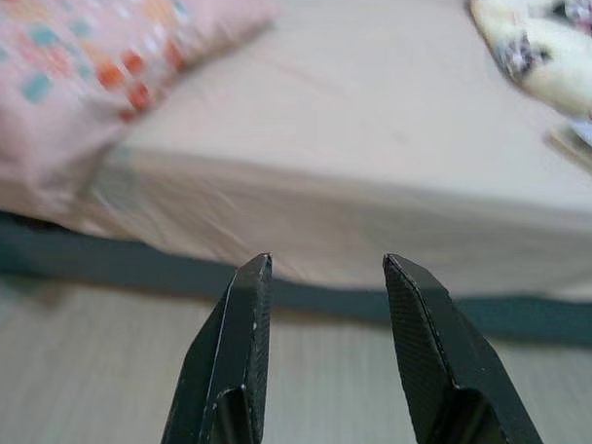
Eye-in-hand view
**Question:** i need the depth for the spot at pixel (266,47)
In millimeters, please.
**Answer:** Around 839 mm.

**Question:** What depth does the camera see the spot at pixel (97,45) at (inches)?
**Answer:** Around 21.7 in.

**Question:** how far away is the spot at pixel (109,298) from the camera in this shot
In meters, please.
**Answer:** Around 0.915 m.

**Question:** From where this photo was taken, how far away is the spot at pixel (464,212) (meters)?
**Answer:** Around 0.601 m.

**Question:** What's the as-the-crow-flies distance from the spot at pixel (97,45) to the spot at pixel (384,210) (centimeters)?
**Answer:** Around 48.3 cm.

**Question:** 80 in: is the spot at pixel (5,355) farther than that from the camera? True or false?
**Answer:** False.

